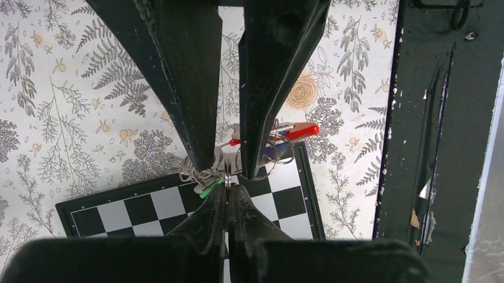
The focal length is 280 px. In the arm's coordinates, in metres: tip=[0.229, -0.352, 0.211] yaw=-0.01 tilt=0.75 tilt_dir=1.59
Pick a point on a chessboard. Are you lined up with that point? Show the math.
Chessboard: at (141, 210)
Going straight down, the gripper lands at: (237, 152)
Gap right in the picture ≈ -0.119 m
Gap up in the picture ≈ -0.070 m
Picture right, in the arm's axes = (cos(yaw), sin(yaw)) = (cos(-0.01), sin(-0.01)) = (1.000, -0.010)
Picture up, in the arm's axes = (-sin(yaw), cos(yaw)) = (0.010, 1.000)
Move = gap right · picture right + gap up · picture up = -0.119 · (1.000, -0.010) + (-0.070) · (0.010, 1.000) = (-0.120, -0.069) m
New position = tip + move = (0.229, -0.352) + (-0.120, -0.069) = (0.109, -0.421) m
Length of the move = √((-0.120)² + (-0.069)²) = 0.138 m
Lined up (within 0.02 m)? 0.138 ≥ 0.02, so no
